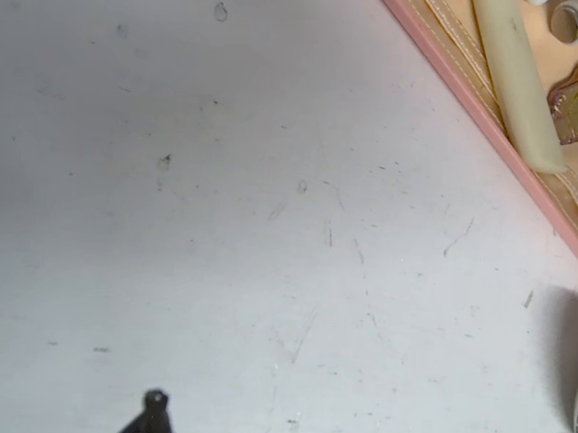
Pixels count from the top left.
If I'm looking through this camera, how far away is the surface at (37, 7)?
14.9 centimetres.
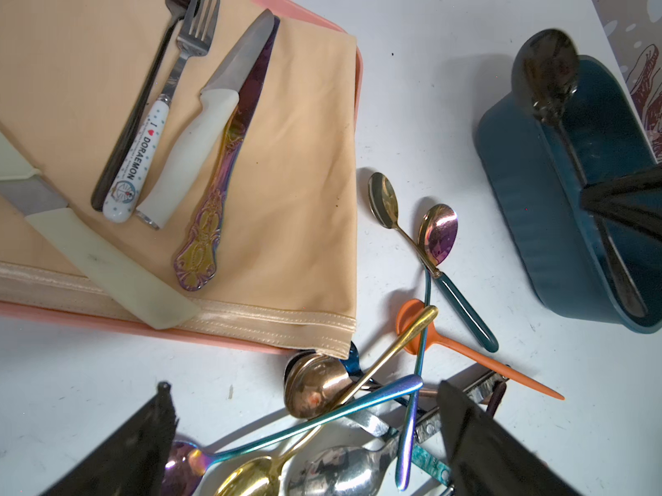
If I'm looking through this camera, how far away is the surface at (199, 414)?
17.4 centimetres.
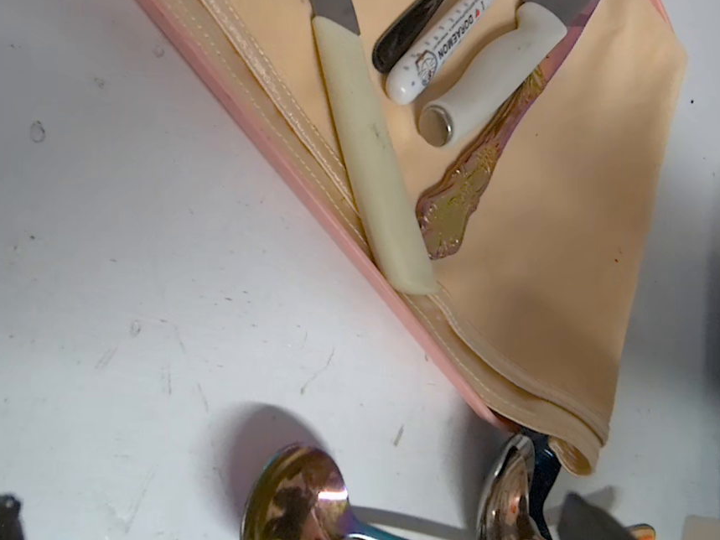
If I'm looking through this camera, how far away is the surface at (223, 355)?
18.6 centimetres.
